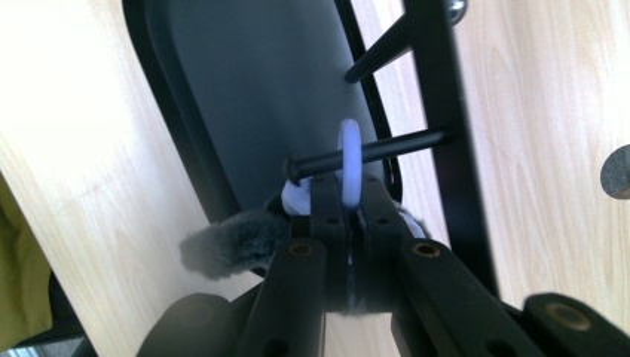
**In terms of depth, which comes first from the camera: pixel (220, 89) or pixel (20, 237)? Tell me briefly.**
Looking at pixel (220, 89) and pixel (20, 237), what sits nearer the lens is pixel (220, 89).

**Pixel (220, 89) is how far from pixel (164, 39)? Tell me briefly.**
The distance separating pixel (164, 39) and pixel (220, 89) is roughly 56 mm.

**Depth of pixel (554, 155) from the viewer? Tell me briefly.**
The camera sees pixel (554, 155) at a depth of 273 mm.

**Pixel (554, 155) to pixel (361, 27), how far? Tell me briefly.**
The segment joining pixel (554, 155) and pixel (361, 27) has a length of 196 mm.

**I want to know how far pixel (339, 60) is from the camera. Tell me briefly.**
Seen from the camera, pixel (339, 60) lies at a depth of 250 mm.

